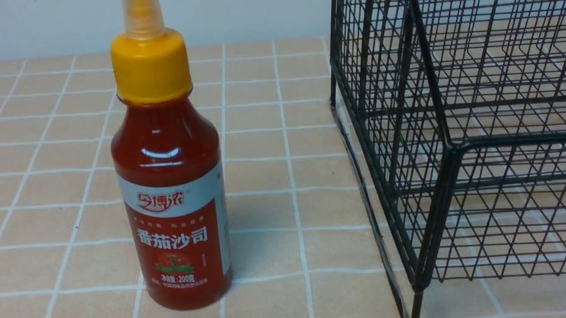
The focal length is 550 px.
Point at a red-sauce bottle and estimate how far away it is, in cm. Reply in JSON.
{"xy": [172, 185], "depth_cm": 25.2}
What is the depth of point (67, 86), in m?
0.520
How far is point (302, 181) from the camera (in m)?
0.394
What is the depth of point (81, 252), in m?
0.350
